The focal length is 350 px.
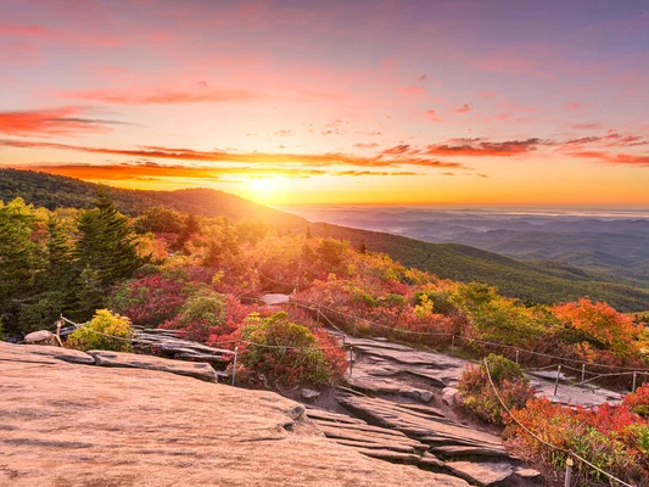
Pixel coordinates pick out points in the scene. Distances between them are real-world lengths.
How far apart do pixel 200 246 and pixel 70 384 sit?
33.9 meters

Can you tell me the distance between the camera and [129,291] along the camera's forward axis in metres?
19.1

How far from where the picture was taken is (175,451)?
4.73 metres

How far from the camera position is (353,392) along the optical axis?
38.1ft

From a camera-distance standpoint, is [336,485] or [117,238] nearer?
[336,485]

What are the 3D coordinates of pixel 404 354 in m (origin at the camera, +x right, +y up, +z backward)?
(3.69, -5.10, -15.94)

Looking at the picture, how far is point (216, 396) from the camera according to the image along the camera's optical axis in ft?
23.7

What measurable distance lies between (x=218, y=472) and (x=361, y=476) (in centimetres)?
204

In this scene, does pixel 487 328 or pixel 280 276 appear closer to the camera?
pixel 487 328

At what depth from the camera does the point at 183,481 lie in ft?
13.3

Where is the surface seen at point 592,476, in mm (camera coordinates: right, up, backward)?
(5809, -5060, -7380)

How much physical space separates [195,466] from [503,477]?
7096 mm

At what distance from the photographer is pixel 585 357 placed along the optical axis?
623 inches

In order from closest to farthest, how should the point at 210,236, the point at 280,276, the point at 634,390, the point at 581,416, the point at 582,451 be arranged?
the point at 582,451
the point at 581,416
the point at 634,390
the point at 280,276
the point at 210,236

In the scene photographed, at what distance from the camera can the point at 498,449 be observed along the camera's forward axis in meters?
8.73

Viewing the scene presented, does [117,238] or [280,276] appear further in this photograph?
[280,276]

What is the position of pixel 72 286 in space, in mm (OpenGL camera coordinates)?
(-14361, -2500, -20834)

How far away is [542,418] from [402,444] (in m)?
3.81

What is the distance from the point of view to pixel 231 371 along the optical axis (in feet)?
35.3

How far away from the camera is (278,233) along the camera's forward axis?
150 ft

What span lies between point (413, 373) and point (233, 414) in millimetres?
9665

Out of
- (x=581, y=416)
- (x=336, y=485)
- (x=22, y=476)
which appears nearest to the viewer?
(x=22, y=476)

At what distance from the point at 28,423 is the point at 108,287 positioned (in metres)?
18.4
